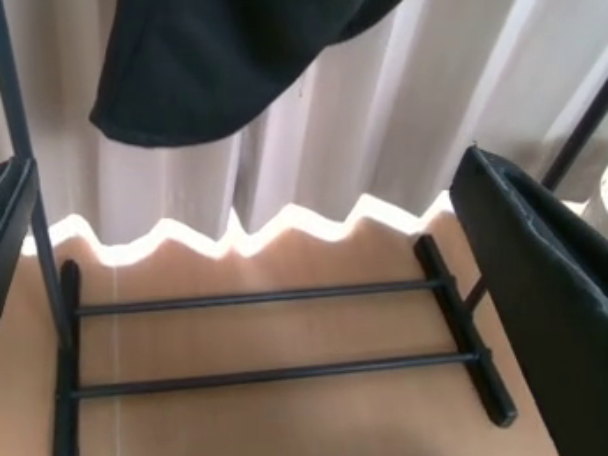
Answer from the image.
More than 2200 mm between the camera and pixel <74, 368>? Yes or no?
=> No
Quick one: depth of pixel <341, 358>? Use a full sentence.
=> The range from the camera to pixel <341, 358> is 1126 mm.
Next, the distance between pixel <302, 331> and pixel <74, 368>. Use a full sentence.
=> The Euclidean distance from pixel <302, 331> to pixel <74, 368> measures 438 mm.
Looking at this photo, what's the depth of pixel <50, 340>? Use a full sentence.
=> The estimated depth of pixel <50, 340> from the camera is 1035 mm.
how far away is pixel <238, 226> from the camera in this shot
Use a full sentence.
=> Along the camera's viewing axis, pixel <238, 226> is 1246 mm out.
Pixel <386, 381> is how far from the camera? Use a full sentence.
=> Seen from the camera, pixel <386, 381> lies at a depth of 1109 mm.
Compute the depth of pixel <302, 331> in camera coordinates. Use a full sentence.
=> The distance between the lens and pixel <302, 331> is 1149 mm.
